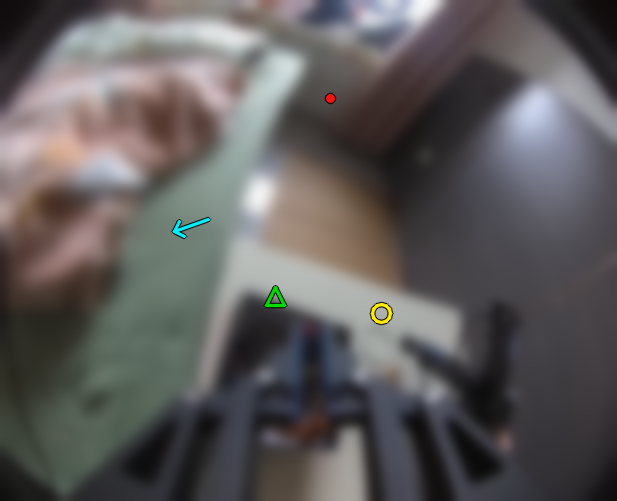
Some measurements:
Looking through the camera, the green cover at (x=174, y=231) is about 235 millimeters away.
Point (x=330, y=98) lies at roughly 1305 millimeters from the camera.
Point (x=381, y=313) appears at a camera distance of 323 millimeters.
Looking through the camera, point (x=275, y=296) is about 262 millimeters away.
